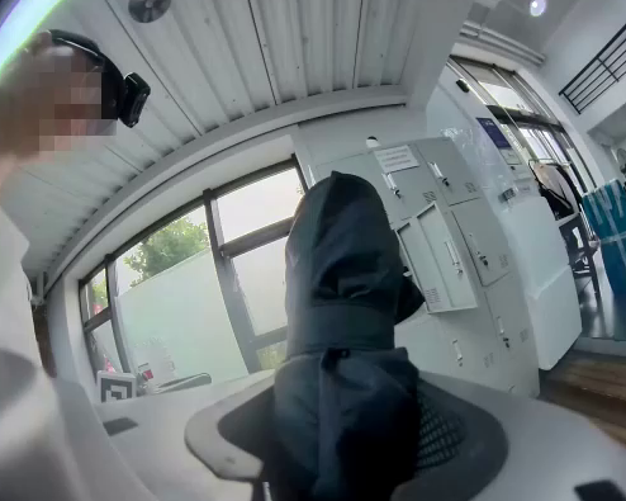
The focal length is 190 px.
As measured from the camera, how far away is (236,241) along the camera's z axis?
1640 mm

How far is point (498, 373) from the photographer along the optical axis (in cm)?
56.8

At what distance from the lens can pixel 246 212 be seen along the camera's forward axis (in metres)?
1.798

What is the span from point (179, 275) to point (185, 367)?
0.861m

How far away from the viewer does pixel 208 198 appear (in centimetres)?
178.3

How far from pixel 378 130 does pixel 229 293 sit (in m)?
1.925

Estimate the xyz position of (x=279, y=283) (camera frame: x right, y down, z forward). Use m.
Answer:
(-0.278, 0.266, 1.563)

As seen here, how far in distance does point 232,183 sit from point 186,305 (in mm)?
1225

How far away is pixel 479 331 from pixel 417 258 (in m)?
0.491

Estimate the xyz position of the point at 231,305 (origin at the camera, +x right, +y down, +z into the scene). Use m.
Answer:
(-0.677, 0.430, 1.508)

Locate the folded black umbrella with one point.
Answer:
(338, 283)

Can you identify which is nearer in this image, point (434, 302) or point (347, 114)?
point (434, 302)

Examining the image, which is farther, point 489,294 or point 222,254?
point 222,254

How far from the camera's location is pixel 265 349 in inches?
57.20

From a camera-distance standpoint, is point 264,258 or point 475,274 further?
point 264,258

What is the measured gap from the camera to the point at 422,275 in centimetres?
73.2

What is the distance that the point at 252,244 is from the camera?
64.09 inches

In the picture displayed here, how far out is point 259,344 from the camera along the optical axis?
1.458 meters
